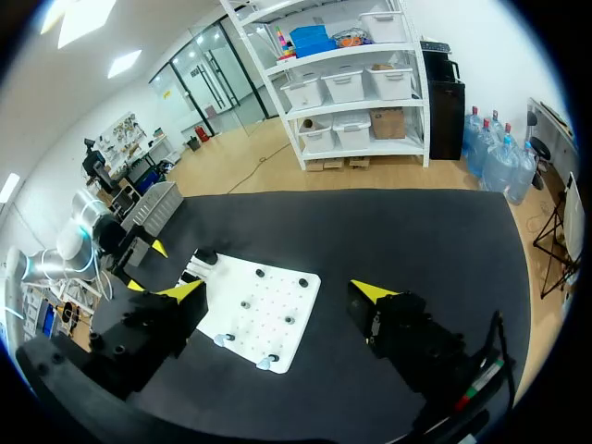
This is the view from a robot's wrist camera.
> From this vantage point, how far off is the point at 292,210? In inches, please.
16.0 in
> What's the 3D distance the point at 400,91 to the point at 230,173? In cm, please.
208.4 cm
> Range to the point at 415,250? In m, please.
0.246 m
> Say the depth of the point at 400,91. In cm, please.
93.0 cm
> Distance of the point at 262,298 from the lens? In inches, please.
11.4 in
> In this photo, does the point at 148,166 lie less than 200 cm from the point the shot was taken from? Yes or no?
No
